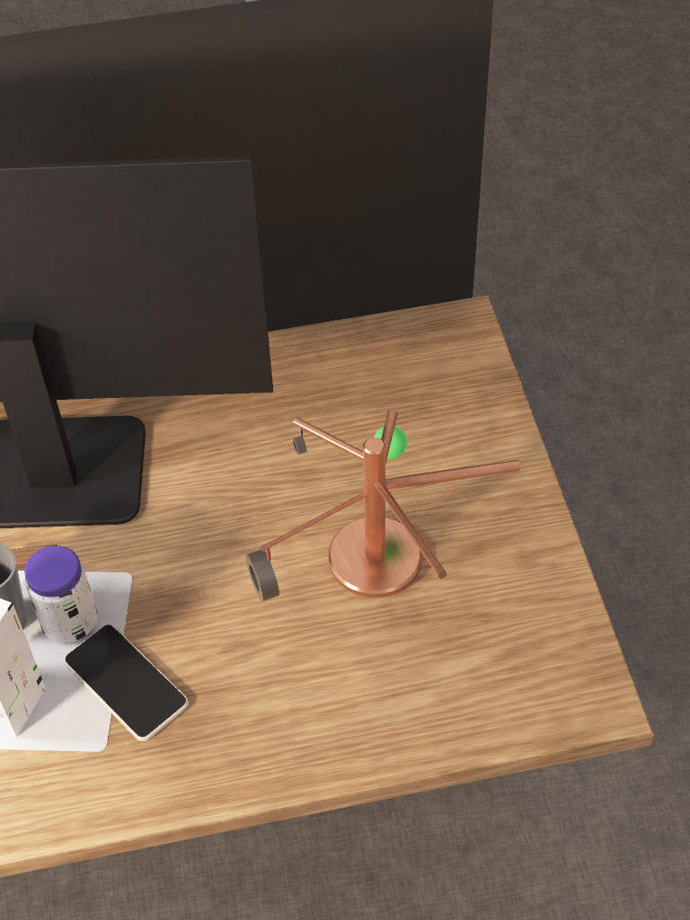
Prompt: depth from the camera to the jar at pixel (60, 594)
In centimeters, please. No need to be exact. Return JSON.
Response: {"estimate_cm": 156}

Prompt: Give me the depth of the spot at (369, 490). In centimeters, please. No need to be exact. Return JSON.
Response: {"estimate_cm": 157}

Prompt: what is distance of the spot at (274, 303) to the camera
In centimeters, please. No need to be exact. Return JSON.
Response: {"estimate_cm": 204}

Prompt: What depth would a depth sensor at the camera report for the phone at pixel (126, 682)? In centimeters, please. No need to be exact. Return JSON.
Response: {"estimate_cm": 159}

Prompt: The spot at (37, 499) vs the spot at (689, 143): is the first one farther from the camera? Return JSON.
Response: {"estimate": false}

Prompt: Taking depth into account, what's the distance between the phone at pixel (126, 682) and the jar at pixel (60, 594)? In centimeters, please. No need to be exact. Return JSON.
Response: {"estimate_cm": 13}

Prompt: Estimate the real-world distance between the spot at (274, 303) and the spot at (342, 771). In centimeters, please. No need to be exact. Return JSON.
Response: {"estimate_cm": 77}

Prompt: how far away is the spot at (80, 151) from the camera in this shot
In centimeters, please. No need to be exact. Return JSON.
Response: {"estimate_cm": 176}

